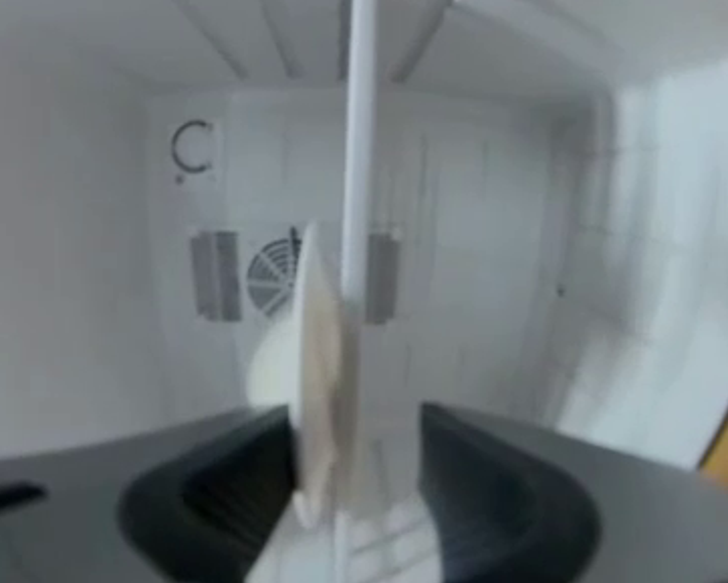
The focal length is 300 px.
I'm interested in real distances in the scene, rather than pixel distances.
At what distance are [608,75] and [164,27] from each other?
26.8 cm

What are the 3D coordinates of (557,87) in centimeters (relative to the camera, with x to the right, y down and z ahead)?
(14.7, -14.8, 17.6)

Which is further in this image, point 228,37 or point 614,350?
point 614,350

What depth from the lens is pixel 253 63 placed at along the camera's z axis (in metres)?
0.166

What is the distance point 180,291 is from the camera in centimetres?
25.9

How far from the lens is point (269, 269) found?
0.259m

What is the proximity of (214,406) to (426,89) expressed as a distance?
0.369 meters

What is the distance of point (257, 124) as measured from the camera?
22.1 cm

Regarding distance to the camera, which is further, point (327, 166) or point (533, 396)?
point (533, 396)

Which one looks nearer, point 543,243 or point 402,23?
point 402,23

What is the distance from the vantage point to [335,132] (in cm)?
23.0

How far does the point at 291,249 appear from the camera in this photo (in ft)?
0.823

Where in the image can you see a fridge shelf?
(361, 156)

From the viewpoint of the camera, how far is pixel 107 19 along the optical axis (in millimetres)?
84

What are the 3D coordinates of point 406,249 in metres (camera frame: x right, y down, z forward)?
(0.037, -0.037, 0.263)

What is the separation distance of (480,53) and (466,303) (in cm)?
20.9

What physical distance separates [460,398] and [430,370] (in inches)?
2.10

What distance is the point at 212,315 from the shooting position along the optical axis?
0.270 metres
